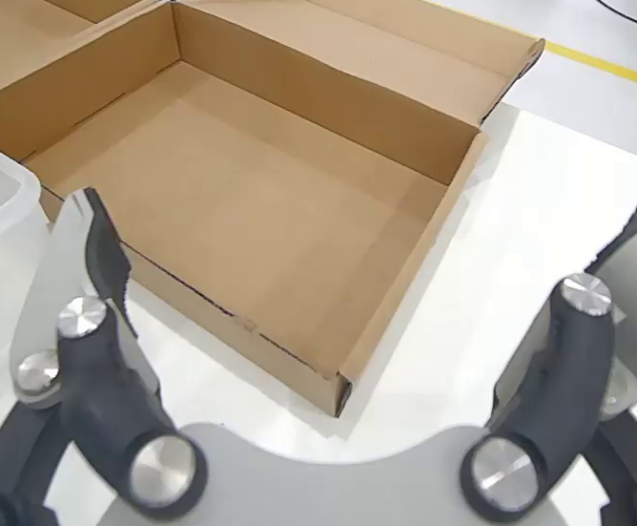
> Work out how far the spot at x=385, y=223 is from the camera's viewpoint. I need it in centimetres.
~36.6 centimetres
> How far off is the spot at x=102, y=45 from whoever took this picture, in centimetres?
~37.7 centimetres
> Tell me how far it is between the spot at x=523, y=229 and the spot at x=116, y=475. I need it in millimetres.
~359 millimetres
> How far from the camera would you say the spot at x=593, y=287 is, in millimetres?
~83 millimetres
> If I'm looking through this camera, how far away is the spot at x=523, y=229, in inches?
~14.5 inches
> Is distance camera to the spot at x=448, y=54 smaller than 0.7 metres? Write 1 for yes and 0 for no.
1
